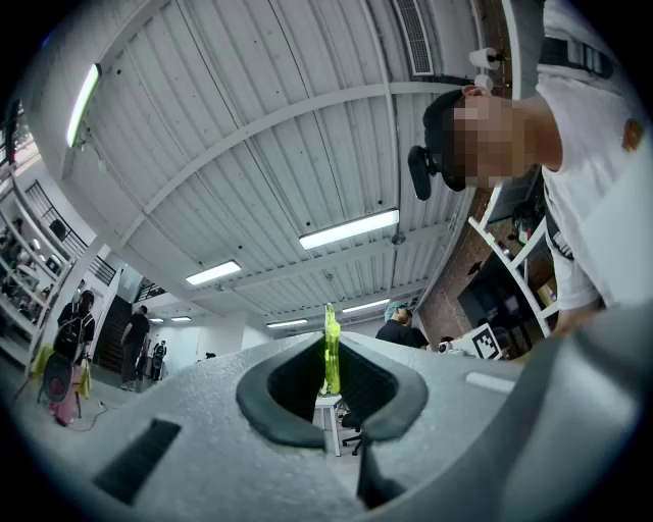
How far does the camera sit from the surface at x=463, y=317?
A. 2.24 m B. 1.29 m
A.
In this image, is the surface at x=229, y=254 over 5 m away from the camera?
A. No B. Yes
A.
What distance is the surface at x=412, y=216 from the camera at?
A. 0.64 m B. 2.19 m C. 1.18 m D. 4.05 m
B.
